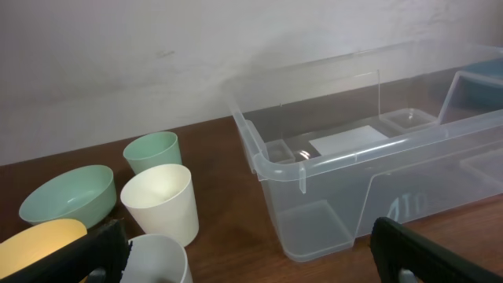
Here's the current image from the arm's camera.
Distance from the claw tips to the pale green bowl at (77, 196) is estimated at 0.43 metres.
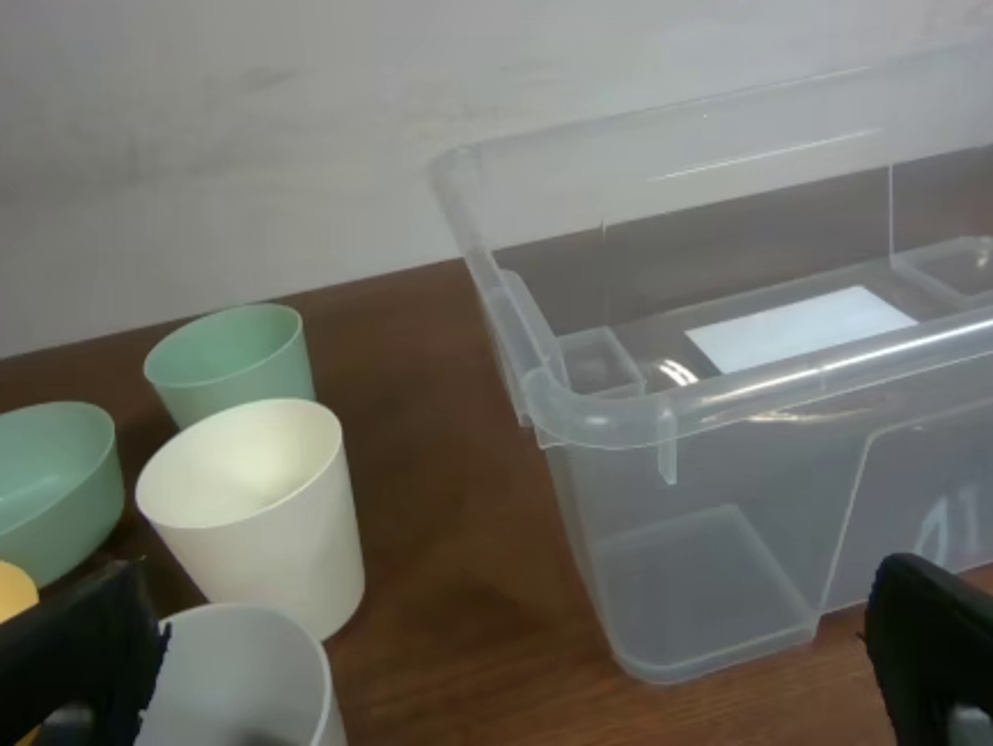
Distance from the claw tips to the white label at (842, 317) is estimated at 0.41 metres.
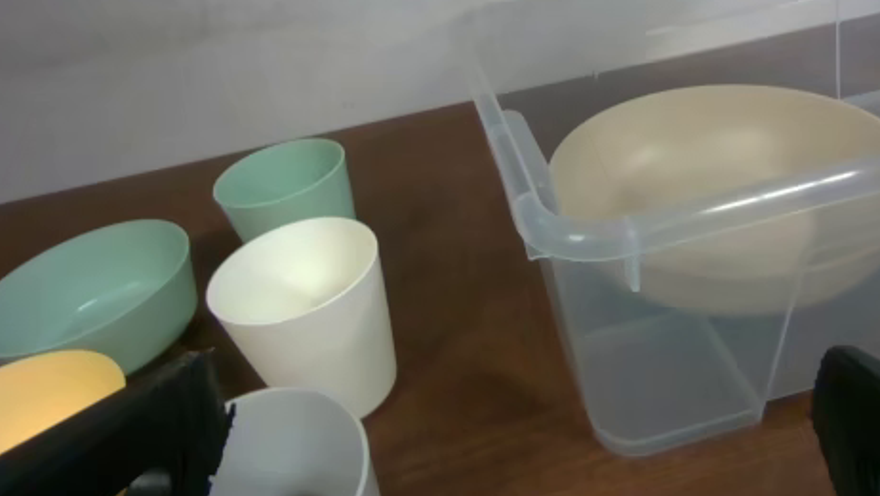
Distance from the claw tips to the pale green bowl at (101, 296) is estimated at 0.43 metres.
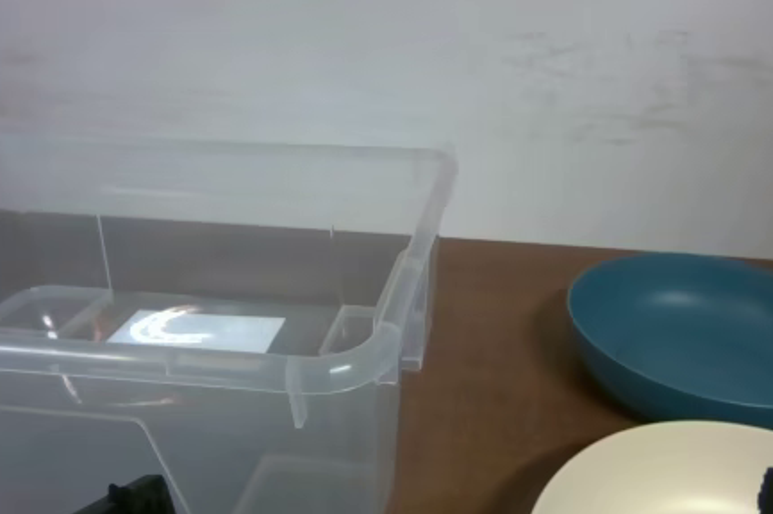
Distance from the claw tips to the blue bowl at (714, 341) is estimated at 0.41 metres.
